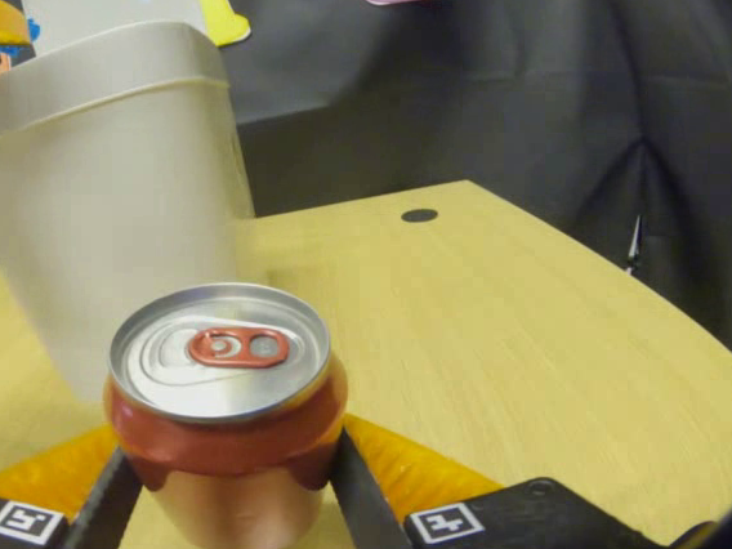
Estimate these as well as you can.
Please verify whether the lens is less than 5 centimetres from the point at 358,462.
=> nope
How far off is the point at 255,507 from the point at 49,186? Answer in a sentence.
=> The distance from the point at 49,186 to the point at 255,507 is 23.7 centimetres.
What's the camera's distance to the point at 159,309? Answer in a sentence.
=> The distance between the camera and the point at 159,309 comes out to 10.4 centimetres.
What is the distance between the camera and the point at 279,424? Answer in a sentence.
=> Along the camera's viewing axis, the point at 279,424 is 9.1 centimetres out.
